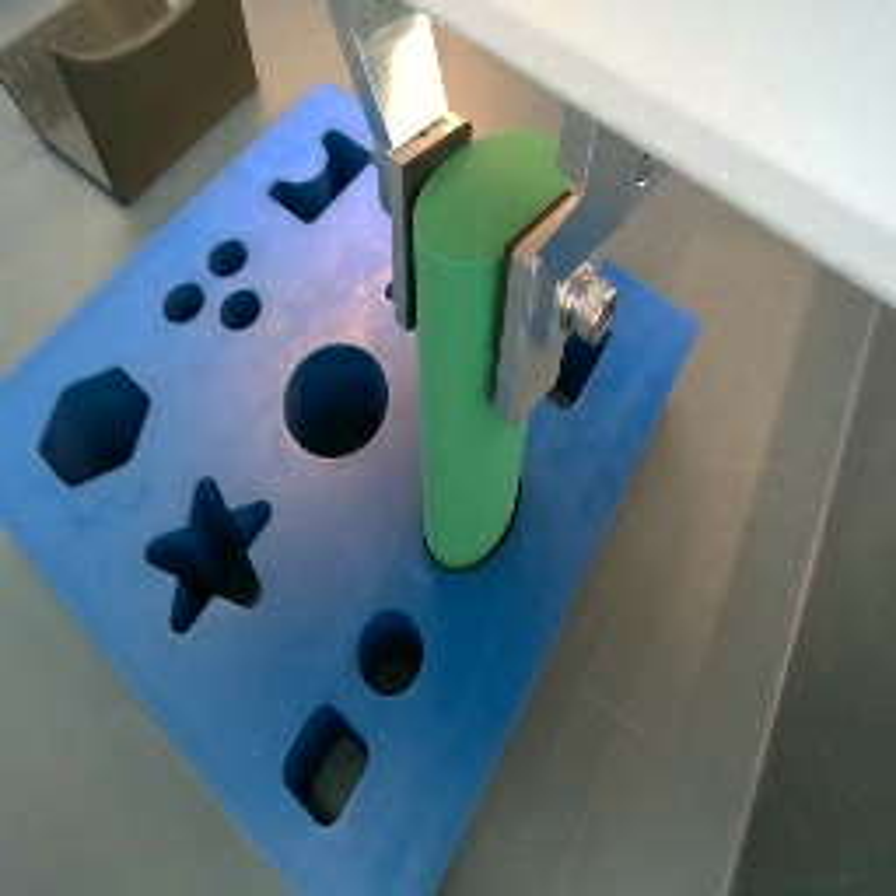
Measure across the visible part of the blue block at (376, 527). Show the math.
Real size ≈ 22.7 cm
Edges: (62, 329), (550, 638)
Size in the image = √((550 - 62)² + (638 - 329)²) = 578 px
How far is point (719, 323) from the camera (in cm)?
31.0
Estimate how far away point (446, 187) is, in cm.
12.9
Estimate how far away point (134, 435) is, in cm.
25.7
